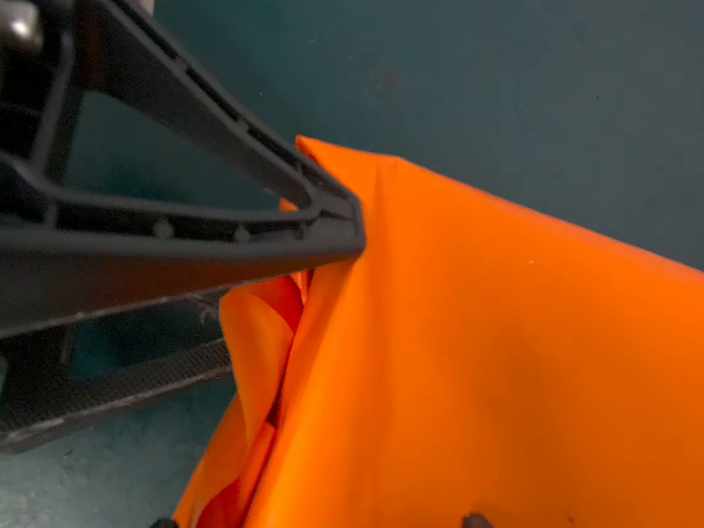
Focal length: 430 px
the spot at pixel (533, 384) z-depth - 5.1 inches
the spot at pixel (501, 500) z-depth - 4.3 inches
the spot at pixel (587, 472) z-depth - 4.8 inches
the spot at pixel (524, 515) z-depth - 4.3 inches
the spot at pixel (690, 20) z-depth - 12.5 inches
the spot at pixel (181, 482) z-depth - 5.7 inches
